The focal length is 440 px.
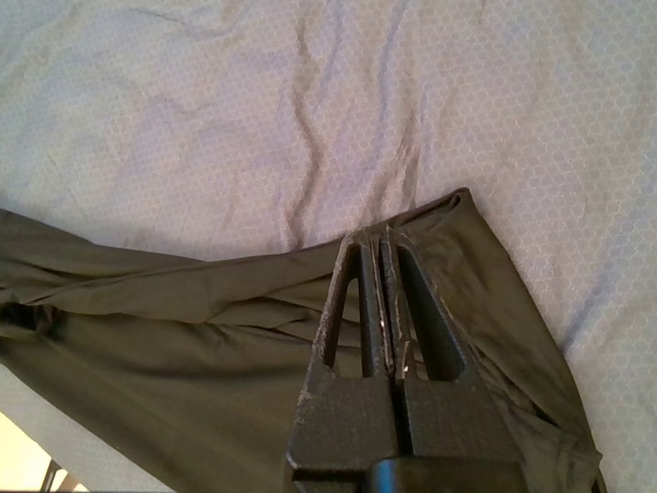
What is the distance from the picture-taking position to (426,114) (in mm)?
323

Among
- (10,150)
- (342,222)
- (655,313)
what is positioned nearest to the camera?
(655,313)

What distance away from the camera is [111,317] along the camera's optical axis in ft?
1.231

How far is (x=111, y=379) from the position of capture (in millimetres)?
376

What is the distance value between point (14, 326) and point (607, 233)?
46.4 centimetres

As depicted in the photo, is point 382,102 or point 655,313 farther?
point 382,102

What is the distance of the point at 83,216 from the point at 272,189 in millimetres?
195

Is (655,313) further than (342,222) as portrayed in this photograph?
No

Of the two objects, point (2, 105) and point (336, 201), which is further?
point (2, 105)

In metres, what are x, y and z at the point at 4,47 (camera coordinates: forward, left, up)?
(0.473, 0.346, 0.212)

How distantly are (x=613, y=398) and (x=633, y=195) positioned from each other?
0.123 m

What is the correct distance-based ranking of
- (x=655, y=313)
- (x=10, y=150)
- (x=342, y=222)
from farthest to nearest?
(x=10, y=150)
(x=342, y=222)
(x=655, y=313)

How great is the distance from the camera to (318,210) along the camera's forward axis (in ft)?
1.122

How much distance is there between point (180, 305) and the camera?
34.0 cm

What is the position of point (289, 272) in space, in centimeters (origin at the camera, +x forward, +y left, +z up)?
(32.1, 2.8, -1.9)

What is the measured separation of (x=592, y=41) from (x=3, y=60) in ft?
1.823

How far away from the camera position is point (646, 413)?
240mm

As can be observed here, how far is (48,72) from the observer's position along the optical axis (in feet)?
1.476

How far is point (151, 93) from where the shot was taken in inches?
16.14

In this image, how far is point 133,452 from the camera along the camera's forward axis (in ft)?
1.187

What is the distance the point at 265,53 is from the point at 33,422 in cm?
40.6

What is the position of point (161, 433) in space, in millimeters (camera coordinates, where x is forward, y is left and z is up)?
(358, 136, -152)

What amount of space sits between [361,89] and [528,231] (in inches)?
6.53
